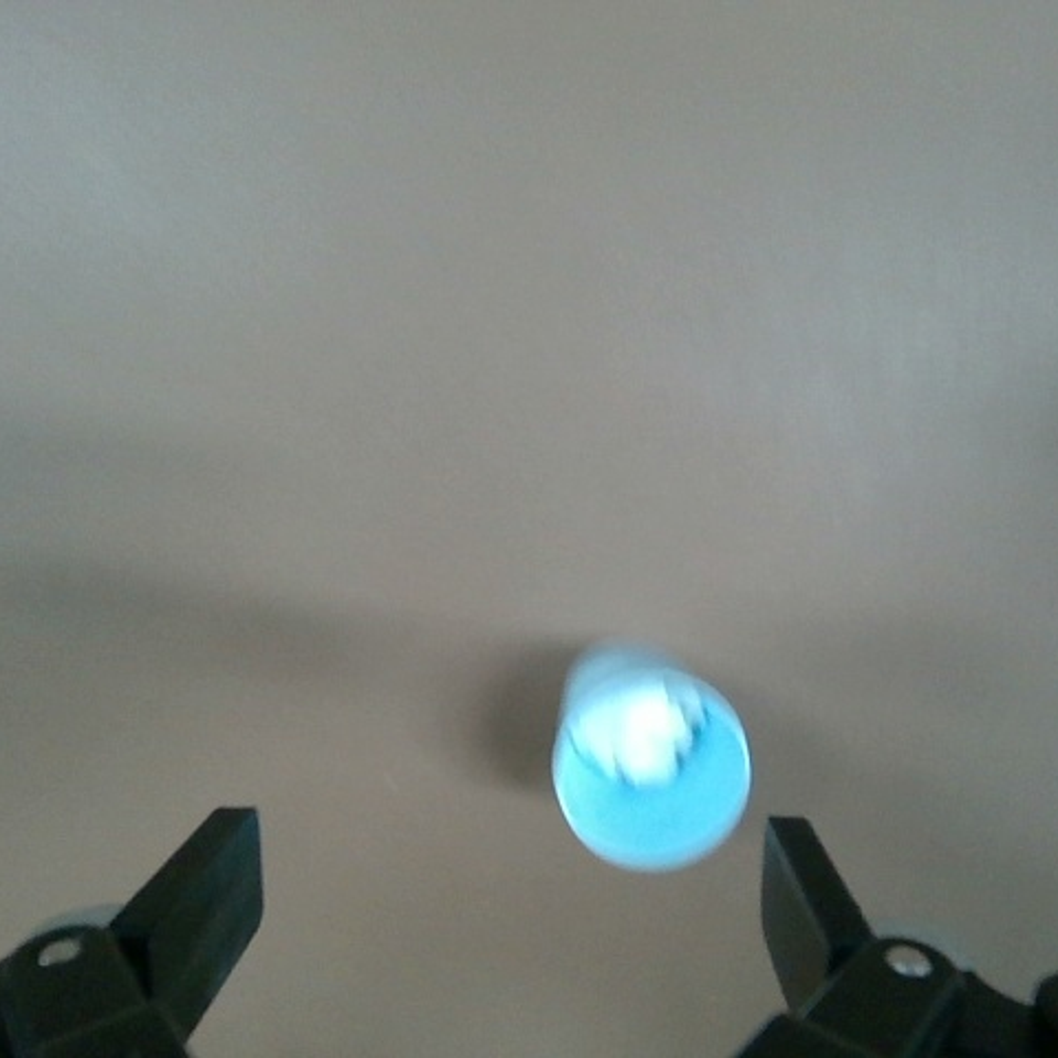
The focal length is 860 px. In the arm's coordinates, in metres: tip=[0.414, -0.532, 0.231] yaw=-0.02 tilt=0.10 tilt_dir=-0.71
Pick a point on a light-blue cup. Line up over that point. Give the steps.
Light-blue cup: at (651, 761)
Where the gripper would land: (504, 595)
Gap right in the image ≈ 0.062 m
Gap up in the image ≈ -0.073 m
Image right, in the arm's axes = (cos(yaw), sin(yaw)) = (cos(-0.02), sin(-0.02)) = (1.000, -0.020)
Image up, in the arm's axes = (-sin(yaw), cos(yaw)) = (0.020, 1.000)
Move = gap right × image right + gap up × image up = 0.062 × (1.000, -0.020) + (-0.073) × (0.020, 1.000) = (0.061, -0.074) m
Goal = tip + move = (0.414, -0.532) + (0.061, -0.074) = (0.475, -0.606) m
Length of the move = √(0.061² + (-0.074)²) = 0.096 m
Lined up before moving (within 0.02 m)? 0.096 ≥ 0.02, so no
